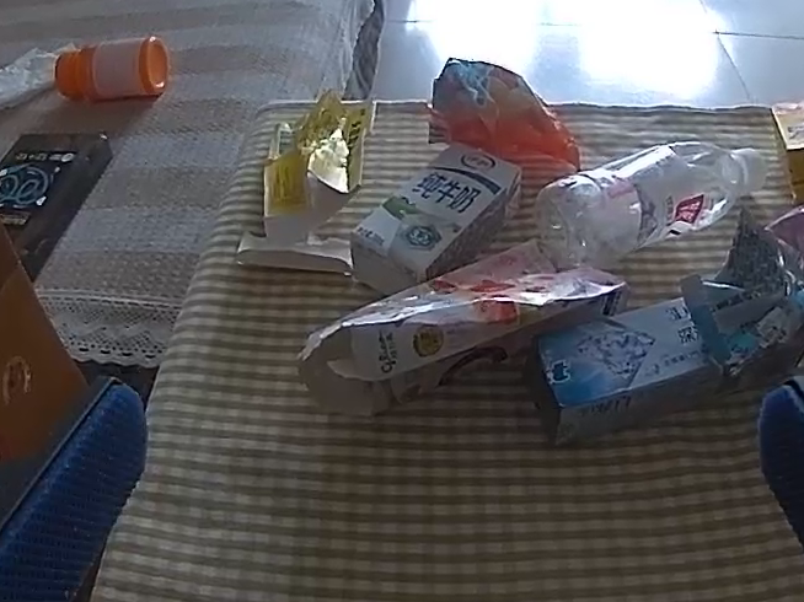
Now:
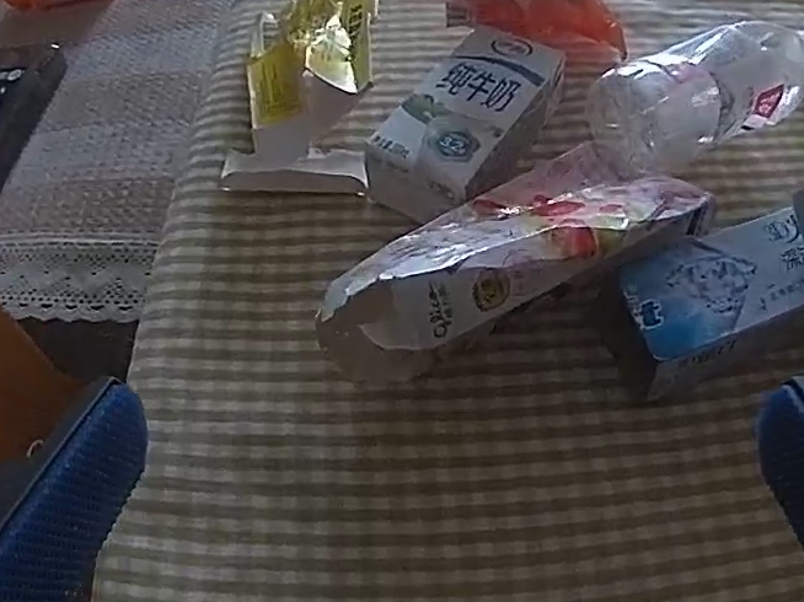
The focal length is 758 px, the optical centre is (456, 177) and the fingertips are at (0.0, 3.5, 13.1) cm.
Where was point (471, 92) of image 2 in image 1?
[440, 196]
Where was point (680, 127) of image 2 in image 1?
[613, 229]
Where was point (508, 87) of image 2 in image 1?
[470, 194]
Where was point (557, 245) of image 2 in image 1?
[483, 312]
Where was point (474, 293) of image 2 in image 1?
[414, 342]
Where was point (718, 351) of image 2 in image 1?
[615, 405]
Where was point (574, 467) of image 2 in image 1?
[495, 491]
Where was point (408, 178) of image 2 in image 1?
[383, 262]
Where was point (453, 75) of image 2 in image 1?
[426, 182]
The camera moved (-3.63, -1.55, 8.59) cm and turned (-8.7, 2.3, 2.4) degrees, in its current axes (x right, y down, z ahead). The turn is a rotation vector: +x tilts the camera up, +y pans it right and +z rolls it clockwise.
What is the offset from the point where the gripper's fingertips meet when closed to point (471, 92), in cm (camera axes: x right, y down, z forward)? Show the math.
Same point in image 1: (440, 196)
Lens distortion: small
With the camera's turn undone = (440, 196) rotated by (8.7, -2.3, -2.4) degrees = (408, 82)
Disparity in x = 408 - 471 = -63 px
Pixels from centre = 408 - 456 = -48 px
Depth = (focal length * move right - pixels from centre * move ahead) / disparity = (758 * (-3.63) - (-48) * 8.59) / (-63) = (-2751.54 - (-412.32)) / (-63) = -2339.22 / (-63) = 37.1 cm
Right of the camera = (x - centre x) * depth / focal length = (471 - 456) * 37.1 / 758 = 0.7 cm
Down from the camera = (y - centre y) * depth / focal length = (92 - 177) * 37.1 / 758 = -4.2 cm
From the fingertips = (right, down, depth) - fingertips = (0.7, -4.2, 37.1) - (0.0, 3.5, 13.1) = (0.7, -7.7, 24.0) cm
Is that point where the fingertips would close? no
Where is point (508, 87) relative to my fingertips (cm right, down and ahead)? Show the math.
Same point in image 1: (470, 194)
Lens distortion: small
With the camera's turn undone = (470, 194) rotated by (8.7, -2.3, -2.4) degrees = (438, 78)
Disparity in x = 438 - 508 = -70 px
Pixels from centre = 438 - 456 = -18 px
Depth = (focal length * move right - pixels from centre * move ahead) / disparity = (758 * (-3.63) - (-18) * 8.59) / (-70) = (-2751.54 - (-154.62)) / (-70) = -2596.92 / (-70) = 37.1 cm
Right of the camera = (x - centre x) * depth / focal length = (508 - 456) * 37.1 / 758 = 2.5 cm
Down from the camera = (y - centre y) * depth / focal length = (87 - 177) * 37.1 / 758 = -4.4 cm
From the fingertips = (right, down, depth) - fingertips = (2.5, -4.4, 37.1) - (0.0, 3.5, 13.1) = (2.5, -7.9, 24.0) cm
Is that point where the fingertips would close? no
